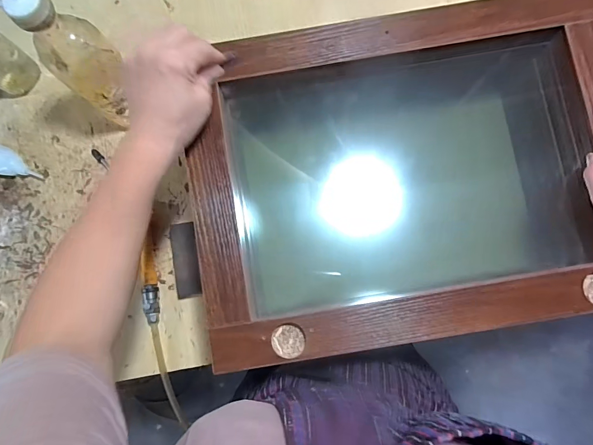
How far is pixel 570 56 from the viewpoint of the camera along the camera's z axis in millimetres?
395

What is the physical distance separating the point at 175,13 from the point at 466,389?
150.3cm

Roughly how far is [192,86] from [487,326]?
36.6 cm

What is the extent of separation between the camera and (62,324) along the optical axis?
0.951ft

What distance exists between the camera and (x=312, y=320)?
0.357m

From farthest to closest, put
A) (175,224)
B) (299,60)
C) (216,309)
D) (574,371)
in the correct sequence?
(574,371) → (175,224) → (299,60) → (216,309)

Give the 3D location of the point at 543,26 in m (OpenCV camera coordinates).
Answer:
(0.270, -0.212, 0.403)

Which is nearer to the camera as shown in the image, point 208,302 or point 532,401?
point 208,302

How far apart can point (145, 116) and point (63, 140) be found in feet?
1.005

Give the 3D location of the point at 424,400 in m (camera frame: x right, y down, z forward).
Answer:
(0.142, 0.198, 0.386)

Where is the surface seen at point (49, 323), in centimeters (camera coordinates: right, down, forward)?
(-19.7, 8.2, 28.5)

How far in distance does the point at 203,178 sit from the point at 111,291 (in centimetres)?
14.1

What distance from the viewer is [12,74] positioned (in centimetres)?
55.5

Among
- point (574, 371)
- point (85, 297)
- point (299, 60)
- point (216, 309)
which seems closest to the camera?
point (85, 297)

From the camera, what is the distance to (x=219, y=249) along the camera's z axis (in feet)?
1.213

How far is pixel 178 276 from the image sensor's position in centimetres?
51.4

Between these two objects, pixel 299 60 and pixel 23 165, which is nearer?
pixel 299 60

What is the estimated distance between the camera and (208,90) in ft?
1.197

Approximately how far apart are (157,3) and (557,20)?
0.548m

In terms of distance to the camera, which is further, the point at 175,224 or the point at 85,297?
the point at 175,224

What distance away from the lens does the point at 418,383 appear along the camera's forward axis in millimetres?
412

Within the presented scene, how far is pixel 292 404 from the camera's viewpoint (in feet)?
0.913

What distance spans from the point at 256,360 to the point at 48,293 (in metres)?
0.188
